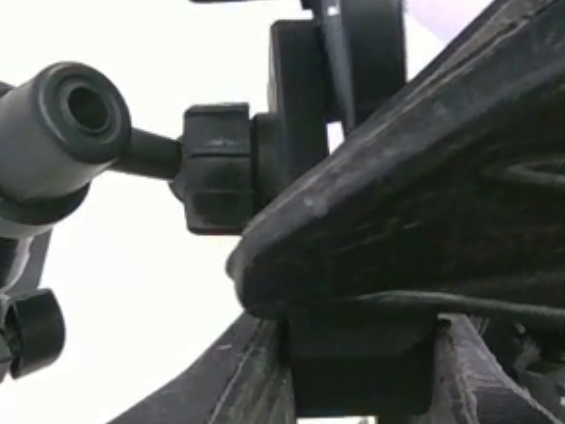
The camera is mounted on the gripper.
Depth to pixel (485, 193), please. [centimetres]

10.3 cm

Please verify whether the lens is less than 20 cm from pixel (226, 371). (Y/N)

Y

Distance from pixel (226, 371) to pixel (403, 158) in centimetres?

3.5 cm

